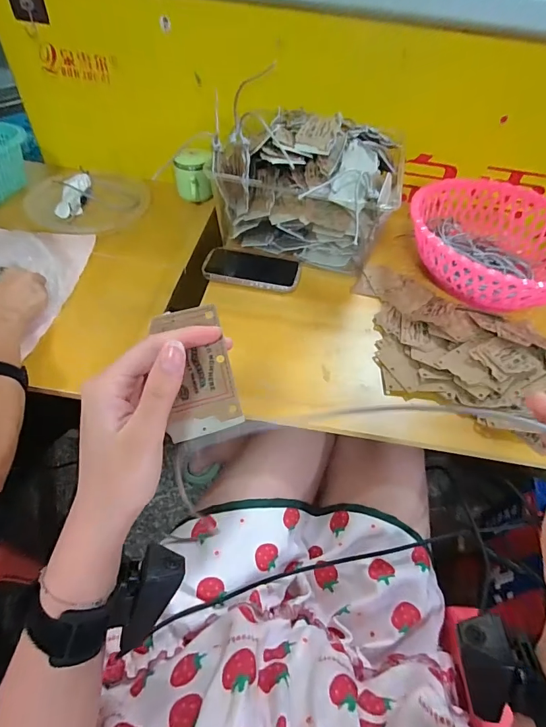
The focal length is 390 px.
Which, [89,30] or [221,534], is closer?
[221,534]

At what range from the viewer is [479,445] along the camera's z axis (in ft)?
1.532

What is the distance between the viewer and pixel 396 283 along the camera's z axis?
67.2cm

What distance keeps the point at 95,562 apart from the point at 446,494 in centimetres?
83.6

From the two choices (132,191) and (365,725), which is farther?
(132,191)

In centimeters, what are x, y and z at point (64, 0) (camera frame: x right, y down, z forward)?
(-37.4, -65.2, 70.3)

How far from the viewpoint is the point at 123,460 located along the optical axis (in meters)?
0.221

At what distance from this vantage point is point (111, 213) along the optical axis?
0.810m

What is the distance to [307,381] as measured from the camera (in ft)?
1.755

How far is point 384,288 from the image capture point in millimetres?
664

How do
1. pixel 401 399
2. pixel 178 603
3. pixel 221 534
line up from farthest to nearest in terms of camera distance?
1. pixel 401 399
2. pixel 221 534
3. pixel 178 603

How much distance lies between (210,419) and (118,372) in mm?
70

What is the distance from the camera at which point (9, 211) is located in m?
0.792

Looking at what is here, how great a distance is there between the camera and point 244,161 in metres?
0.588

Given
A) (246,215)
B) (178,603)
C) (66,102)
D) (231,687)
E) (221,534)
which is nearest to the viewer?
(231,687)

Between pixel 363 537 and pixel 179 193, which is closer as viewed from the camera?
pixel 363 537

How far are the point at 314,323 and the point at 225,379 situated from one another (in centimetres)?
36.1

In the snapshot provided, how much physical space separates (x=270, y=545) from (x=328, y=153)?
53.8 centimetres

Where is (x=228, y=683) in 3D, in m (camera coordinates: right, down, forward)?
(-0.031, 0.226, 0.277)

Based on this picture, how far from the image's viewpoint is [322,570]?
1.527 ft

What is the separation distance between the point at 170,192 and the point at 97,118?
0.684ft

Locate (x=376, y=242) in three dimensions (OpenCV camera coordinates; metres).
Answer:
(0.199, -0.232, 0.752)

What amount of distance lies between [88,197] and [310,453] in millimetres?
711
